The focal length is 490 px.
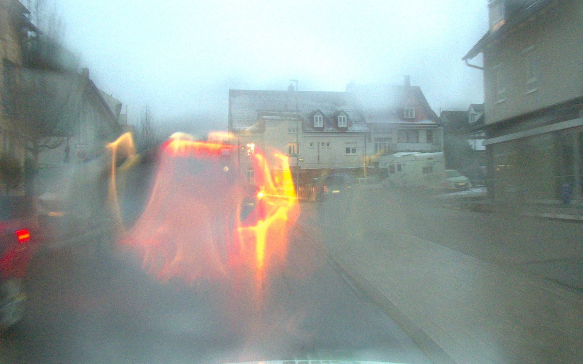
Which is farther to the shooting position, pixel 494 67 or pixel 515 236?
pixel 494 67

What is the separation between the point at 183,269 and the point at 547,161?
15.1m

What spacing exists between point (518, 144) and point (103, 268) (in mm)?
16838

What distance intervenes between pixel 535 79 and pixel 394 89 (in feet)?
157

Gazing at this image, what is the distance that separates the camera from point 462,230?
1355 centimetres

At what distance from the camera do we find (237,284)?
752 centimetres

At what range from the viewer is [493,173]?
72.7ft

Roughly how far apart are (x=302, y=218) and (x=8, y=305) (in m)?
15.2

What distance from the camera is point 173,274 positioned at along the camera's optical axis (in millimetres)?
8147

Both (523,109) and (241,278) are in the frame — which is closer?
(241,278)

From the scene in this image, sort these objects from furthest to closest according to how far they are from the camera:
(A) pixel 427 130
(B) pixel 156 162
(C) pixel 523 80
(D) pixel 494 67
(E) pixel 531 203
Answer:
(A) pixel 427 130, (B) pixel 156 162, (D) pixel 494 67, (C) pixel 523 80, (E) pixel 531 203

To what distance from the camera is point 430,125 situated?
2408 inches

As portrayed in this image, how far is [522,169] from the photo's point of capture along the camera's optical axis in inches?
775

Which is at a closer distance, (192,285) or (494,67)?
(192,285)

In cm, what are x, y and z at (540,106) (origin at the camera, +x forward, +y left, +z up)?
(1845, -917, 260)

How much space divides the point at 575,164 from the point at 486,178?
3673 mm

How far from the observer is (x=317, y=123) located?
57.1 m

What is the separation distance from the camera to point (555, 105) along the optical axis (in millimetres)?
15102

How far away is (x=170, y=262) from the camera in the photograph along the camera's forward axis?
942cm

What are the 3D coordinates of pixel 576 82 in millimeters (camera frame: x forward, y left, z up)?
(16281, -9302, 3052)

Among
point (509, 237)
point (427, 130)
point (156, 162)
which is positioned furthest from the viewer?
point (427, 130)

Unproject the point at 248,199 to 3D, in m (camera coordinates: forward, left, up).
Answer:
(23.22, 2.26, -0.90)

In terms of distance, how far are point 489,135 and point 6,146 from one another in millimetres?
20882
